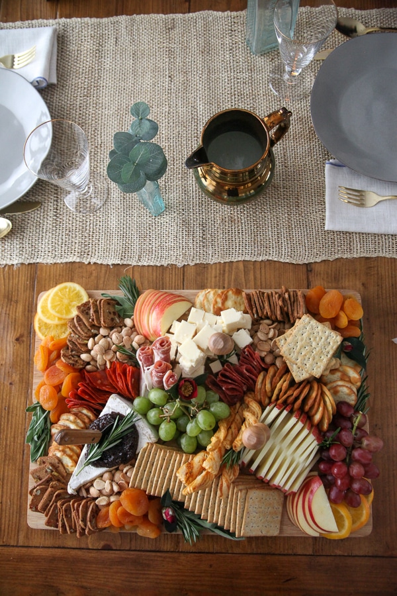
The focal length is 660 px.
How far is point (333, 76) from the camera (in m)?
1.017
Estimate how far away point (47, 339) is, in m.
1.005
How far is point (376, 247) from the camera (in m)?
1.046
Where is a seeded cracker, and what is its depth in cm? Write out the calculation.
Location: (311, 346)
Edges: (296, 379), (320, 323)
Apparent size = sqrt((320 - 296)^2 + (379 - 323)^2) = 61 px
Real size: about 8.6 cm
Distance from the camera = focal length * real size / apparent size = 660 * 8.6 / 61 = 93.0 cm
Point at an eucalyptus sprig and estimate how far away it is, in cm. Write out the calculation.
Location: (136, 153)
Edges: (130, 192), (144, 102)
Apparent size = sqrt((144 - 130)^2 + (192 - 102)^2) = 91 px
Real size: about 12.2 cm
Distance from the camera = focal length * real size / apparent size = 660 * 12.2 / 91 = 88.5 cm
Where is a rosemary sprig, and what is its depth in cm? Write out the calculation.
Location: (110, 438)
Edges: (76, 473), (135, 413)
Apparent size = sqrt((135 - 76)^2 + (473 - 413)^2) = 84 px
Real size: about 11.8 cm
Distance from the camera = focal length * real size / apparent size = 660 * 11.8 / 84 = 92.7 cm
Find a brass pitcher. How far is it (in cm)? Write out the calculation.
Location: (237, 153)
Edges: (205, 193), (283, 107)
Apparent size = sqrt((283 - 205)^2 + (193 - 107)^2) = 116 px
Real size: about 16.9 cm
Distance from the camera = focal length * real size / apparent size = 660 * 16.9 / 116 = 96.2 cm
